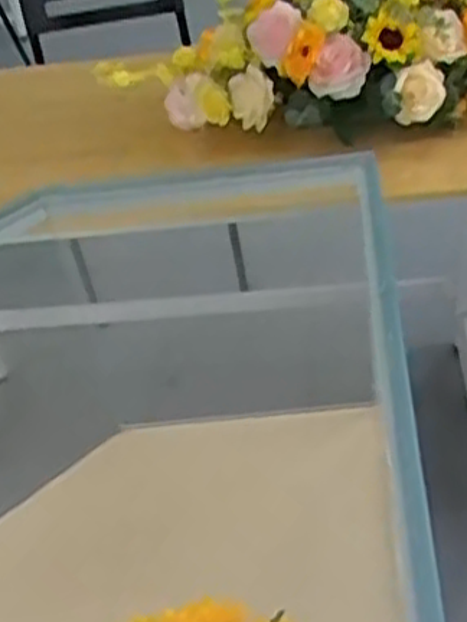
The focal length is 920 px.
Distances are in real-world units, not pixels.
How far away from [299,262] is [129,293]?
1.424 ft

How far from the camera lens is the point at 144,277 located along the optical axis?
2.20 meters

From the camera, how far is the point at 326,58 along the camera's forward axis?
49.82 inches

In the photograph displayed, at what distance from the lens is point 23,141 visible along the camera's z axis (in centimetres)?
155.0

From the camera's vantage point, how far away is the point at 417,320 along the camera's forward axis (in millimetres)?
1995

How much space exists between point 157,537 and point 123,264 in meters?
1.30

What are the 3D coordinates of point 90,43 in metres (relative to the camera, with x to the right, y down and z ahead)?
(-0.329, -0.619, 2.214)

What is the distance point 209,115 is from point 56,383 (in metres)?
1.08

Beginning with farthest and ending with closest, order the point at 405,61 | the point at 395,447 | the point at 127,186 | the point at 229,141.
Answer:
the point at 229,141, the point at 405,61, the point at 127,186, the point at 395,447

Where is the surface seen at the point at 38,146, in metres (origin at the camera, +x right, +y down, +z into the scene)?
(-0.313, -0.266, 1.543)

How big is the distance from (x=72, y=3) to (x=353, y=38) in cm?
108.9

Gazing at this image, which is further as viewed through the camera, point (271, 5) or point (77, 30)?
point (77, 30)

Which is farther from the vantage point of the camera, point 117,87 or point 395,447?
point 117,87

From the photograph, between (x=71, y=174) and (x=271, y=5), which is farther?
(x=71, y=174)

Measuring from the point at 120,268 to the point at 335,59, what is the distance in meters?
1.04

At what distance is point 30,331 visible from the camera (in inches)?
85.11

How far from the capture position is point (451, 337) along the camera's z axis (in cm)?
197.3

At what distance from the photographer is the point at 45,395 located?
7.392ft

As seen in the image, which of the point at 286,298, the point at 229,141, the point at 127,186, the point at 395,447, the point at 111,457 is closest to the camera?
the point at 395,447

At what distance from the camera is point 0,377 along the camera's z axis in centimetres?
218.6

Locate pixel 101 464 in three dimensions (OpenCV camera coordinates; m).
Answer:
(-0.132, 0.155, 0.939)

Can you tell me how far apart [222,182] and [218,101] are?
1.826ft

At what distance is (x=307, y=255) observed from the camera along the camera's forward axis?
202.4 cm
